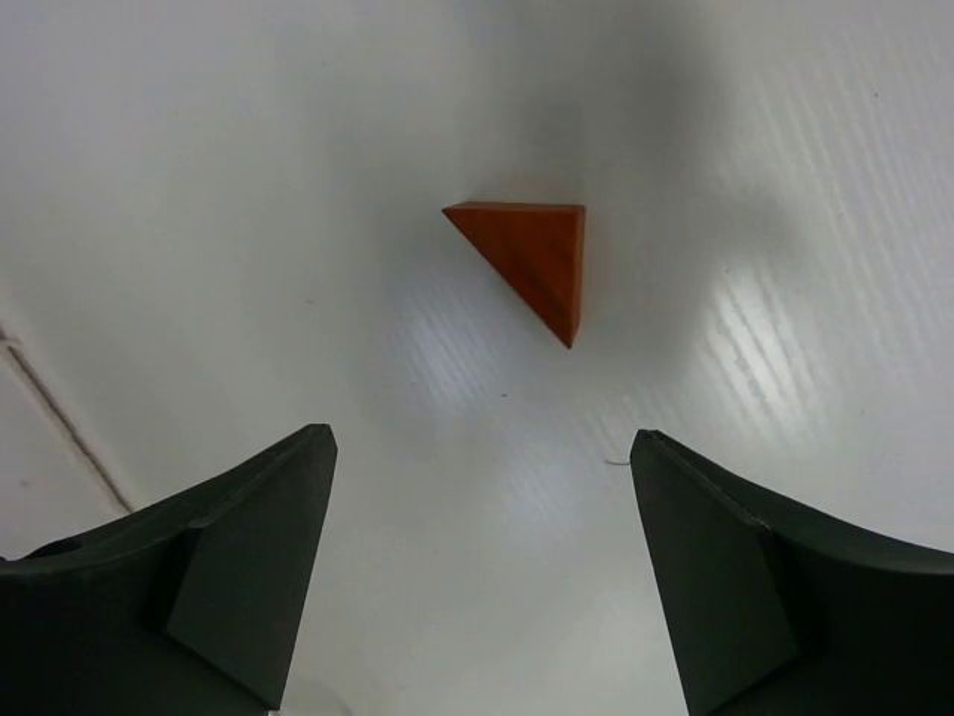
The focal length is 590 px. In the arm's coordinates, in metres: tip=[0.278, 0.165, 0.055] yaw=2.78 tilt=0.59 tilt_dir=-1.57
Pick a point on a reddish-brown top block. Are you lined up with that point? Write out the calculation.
Reddish-brown top block: pixel (531, 242)
Going straight down, the gripper lands at: (524, 365)
Gap right in the picture ≈ 0.007 m
Gap up in the picture ≈ 0.047 m
Picture right, in the arm's axes = (cos(yaw), sin(yaw)) = (cos(2.78), sin(2.78)) = (-0.935, 0.354)
Picture up, in the arm's axes = (-sin(yaw), cos(yaw)) = (-0.354, -0.935)
Move = gap right * picture right + gap up * picture up = 0.007 * (-0.935, 0.354) + 0.047 * (-0.354, -0.935) = (-0.023, -0.041) m
Goal = tip + move = (0.278, 0.165) + (-0.023, -0.041) = (0.255, 0.124) m
Length of the move = sqrt((-0.023)^2 + (-0.041)^2) = 0.047 m
Lined up (within 0.02 m)? 0.047 >= 0.02, so no
